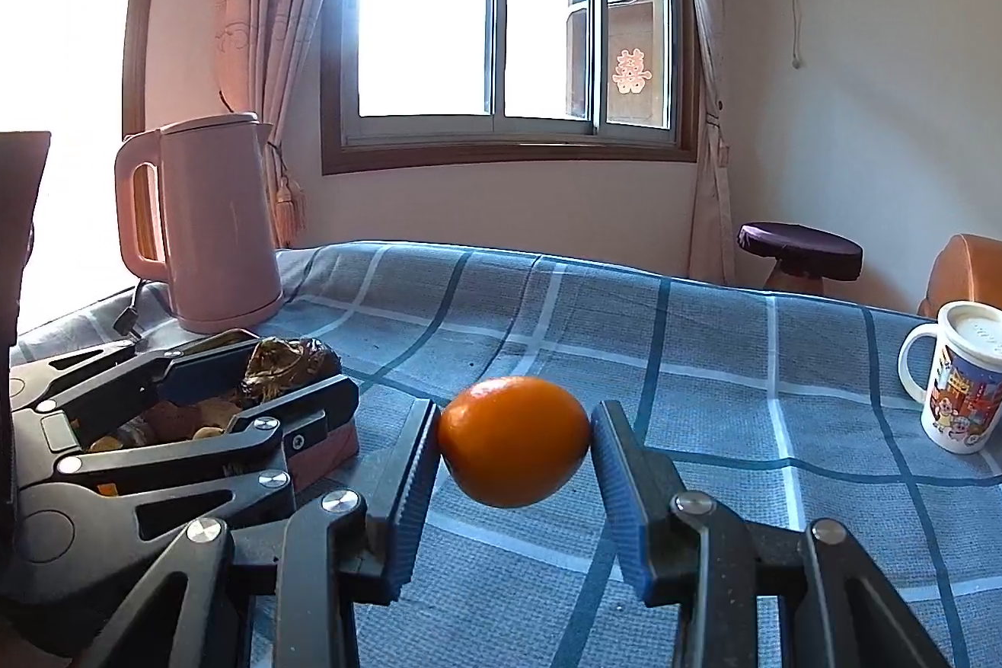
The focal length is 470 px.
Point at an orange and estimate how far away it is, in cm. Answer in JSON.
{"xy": [517, 435], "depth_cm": 10.4}
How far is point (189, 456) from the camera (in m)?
0.093
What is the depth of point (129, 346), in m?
0.144
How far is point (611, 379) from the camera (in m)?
0.365
